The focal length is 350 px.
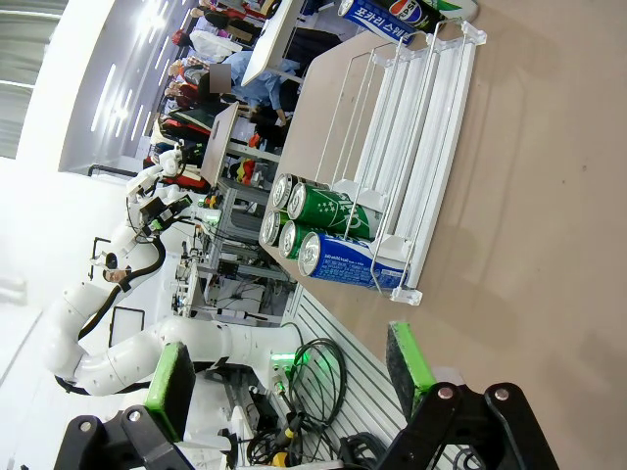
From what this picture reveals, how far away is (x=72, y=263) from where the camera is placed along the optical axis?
3.790m

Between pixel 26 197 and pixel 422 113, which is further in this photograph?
pixel 26 197

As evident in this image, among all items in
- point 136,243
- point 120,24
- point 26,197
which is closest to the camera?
point 136,243

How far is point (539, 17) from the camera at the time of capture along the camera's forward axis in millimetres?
303

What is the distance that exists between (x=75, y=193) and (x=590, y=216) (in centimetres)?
473.7

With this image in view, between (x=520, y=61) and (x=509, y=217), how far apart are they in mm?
194

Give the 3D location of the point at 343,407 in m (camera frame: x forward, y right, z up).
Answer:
(0.753, 0.064, -0.373)

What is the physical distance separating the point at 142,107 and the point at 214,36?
2434 mm

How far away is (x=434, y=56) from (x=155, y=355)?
87.7 cm

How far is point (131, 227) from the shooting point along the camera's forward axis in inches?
34.62

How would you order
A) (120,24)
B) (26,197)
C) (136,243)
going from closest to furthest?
(136,243) → (26,197) → (120,24)

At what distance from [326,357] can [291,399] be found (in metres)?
0.188

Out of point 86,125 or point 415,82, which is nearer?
point 415,82

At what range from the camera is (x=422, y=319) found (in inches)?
16.36

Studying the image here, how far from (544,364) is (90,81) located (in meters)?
5.127

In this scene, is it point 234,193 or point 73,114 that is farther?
point 73,114

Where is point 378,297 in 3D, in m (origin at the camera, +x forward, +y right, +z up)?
(0.504, 0.091, -0.076)

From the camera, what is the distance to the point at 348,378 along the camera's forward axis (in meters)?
0.769

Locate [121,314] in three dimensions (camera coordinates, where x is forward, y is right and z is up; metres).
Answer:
(1.176, -0.720, -0.262)

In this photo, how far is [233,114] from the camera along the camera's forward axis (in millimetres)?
2255

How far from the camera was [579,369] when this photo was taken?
228 mm

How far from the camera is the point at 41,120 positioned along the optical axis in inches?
126.87

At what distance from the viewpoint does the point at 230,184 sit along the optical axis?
281.0cm
